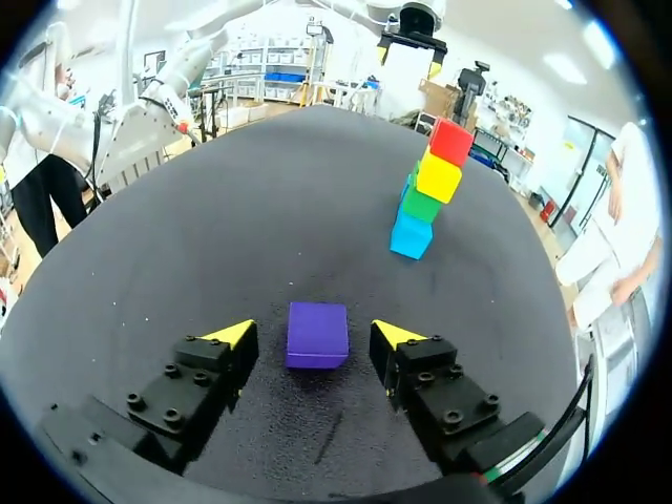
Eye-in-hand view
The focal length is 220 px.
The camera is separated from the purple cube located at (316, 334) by 102 mm.
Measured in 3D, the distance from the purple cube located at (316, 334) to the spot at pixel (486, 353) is 147 mm.
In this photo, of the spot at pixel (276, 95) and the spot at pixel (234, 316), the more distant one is the spot at pixel (276, 95).
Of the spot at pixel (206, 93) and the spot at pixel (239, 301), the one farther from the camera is the spot at pixel (206, 93).
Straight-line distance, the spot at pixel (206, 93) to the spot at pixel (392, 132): 1197 mm.
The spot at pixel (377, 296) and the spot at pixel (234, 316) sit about 101 mm from each other.
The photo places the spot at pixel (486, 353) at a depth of 128 mm.
